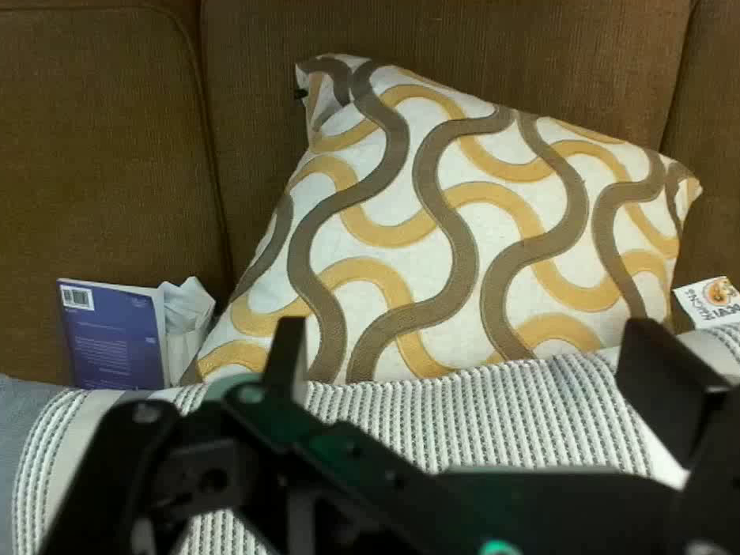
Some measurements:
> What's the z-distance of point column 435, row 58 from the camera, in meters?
0.642 m
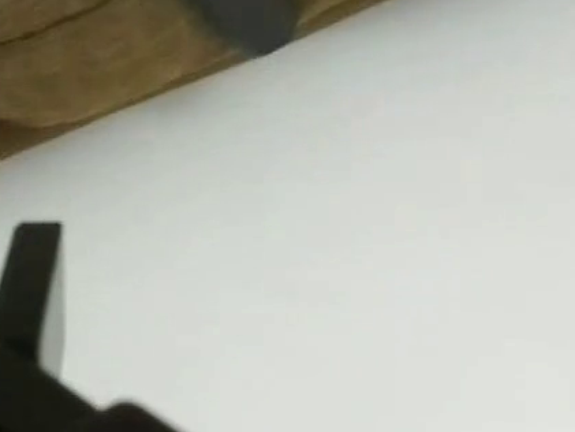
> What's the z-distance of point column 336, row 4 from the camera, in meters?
0.632 m
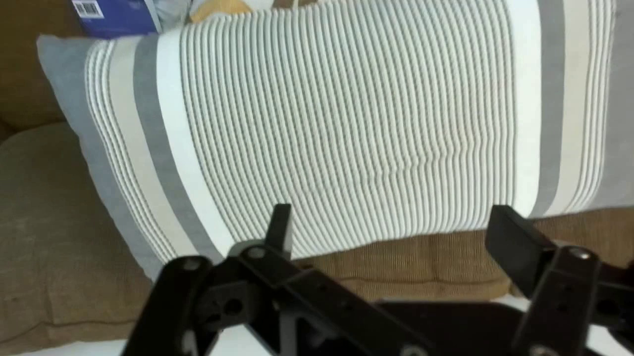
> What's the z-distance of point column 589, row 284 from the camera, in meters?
0.093 m
